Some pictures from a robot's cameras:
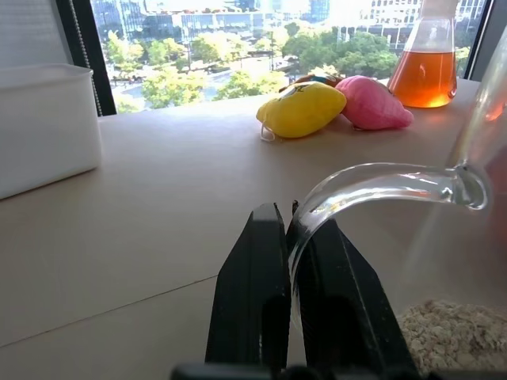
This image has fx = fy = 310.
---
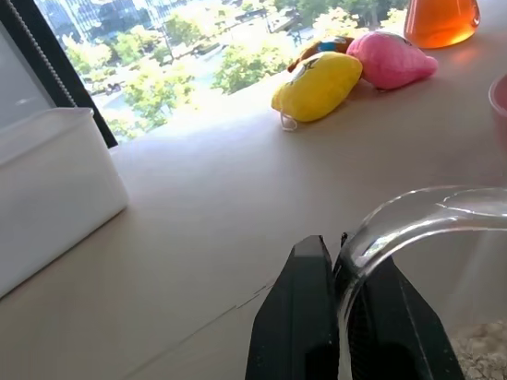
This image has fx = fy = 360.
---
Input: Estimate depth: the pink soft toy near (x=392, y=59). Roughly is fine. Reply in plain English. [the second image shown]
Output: The camera is separated from the pink soft toy near (x=392, y=59) by 14 inches.
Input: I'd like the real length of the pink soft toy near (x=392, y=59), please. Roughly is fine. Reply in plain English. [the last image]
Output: The estimate for the length of the pink soft toy near (x=392, y=59) is 3 inches.
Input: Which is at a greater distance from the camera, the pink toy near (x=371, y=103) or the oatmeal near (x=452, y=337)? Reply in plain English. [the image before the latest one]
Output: Checking the pink toy near (x=371, y=103) against the oatmeal near (x=452, y=337), the farther from the camera turns out to be the pink toy.
